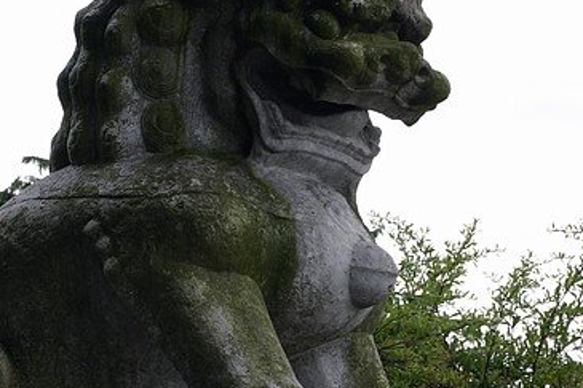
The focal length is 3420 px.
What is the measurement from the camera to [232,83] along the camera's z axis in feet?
27.2

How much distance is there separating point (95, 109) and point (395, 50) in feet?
2.46

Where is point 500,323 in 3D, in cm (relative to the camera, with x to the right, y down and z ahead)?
(102, 63, 1667)

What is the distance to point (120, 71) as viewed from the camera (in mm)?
8191

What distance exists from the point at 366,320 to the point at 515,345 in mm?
8133

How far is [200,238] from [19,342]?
0.70 metres

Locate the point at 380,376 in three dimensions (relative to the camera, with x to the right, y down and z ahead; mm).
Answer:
(228, 463, 8700)

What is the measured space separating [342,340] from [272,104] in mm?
690

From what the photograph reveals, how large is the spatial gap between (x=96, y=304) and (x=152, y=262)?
1.32ft

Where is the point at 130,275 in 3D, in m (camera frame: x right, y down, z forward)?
(-0.37, 0.18, 7.75)

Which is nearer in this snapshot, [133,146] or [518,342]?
[133,146]

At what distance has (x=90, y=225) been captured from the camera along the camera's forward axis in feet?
25.7

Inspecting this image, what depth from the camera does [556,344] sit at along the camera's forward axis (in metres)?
16.3

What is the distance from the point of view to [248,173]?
26.4ft

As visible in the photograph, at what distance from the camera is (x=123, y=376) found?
809 centimetres

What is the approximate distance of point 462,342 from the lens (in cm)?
1691

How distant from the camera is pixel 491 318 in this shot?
16730 mm

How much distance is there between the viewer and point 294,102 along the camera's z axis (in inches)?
325

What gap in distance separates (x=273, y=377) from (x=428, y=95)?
113 cm

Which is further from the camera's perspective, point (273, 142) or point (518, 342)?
point (518, 342)
